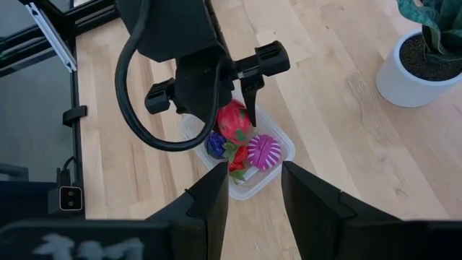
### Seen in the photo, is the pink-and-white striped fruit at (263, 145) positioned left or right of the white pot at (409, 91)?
Left.

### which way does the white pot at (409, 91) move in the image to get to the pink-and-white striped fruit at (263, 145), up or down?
Down.

